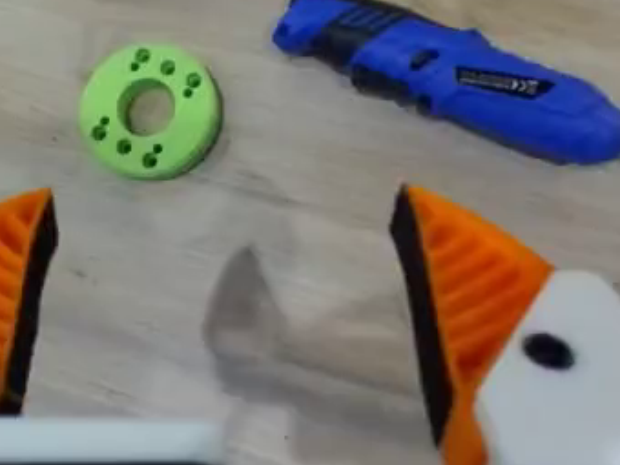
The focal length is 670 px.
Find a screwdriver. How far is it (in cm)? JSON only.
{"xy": [451, 72], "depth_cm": 37.4}
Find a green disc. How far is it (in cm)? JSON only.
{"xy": [152, 112], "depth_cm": 44.1}
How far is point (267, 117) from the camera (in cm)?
43.0
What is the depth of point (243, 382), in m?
0.402
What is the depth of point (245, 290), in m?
0.412
